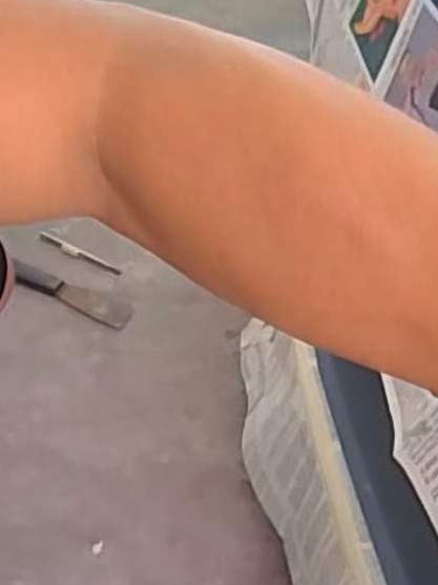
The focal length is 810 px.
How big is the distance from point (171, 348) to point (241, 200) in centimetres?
81.4

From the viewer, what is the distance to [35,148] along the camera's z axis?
0.840 ft

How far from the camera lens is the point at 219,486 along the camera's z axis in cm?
91.6

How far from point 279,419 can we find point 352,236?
58.8 cm

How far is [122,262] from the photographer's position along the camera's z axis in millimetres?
1166

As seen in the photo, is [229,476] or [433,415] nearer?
[433,415]

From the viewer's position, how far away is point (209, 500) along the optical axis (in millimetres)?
903

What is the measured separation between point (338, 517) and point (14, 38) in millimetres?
534

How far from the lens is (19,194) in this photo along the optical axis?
263 mm

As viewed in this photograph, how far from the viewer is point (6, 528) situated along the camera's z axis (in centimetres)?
83.0

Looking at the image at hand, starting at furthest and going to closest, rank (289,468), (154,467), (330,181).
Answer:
(154,467), (289,468), (330,181)

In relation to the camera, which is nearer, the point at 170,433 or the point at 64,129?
the point at 64,129

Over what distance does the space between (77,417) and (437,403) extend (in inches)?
22.46

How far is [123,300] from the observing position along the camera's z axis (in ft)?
3.605

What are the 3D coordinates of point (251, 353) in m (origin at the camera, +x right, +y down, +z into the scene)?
(0.038, 0.073, 0.978)

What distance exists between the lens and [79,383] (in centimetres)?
99.8

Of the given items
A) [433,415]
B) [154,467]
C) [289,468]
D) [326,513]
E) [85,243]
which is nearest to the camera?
[433,415]

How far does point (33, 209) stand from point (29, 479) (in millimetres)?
672

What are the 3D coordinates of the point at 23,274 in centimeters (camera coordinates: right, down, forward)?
(-26.8, -2.5, 109.4)

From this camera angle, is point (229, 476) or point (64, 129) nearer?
point (64, 129)

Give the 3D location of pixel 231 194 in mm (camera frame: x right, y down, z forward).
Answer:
(4, -31, 257)

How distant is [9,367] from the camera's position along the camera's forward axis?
0.991m

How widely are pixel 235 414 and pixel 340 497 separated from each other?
30.6 cm
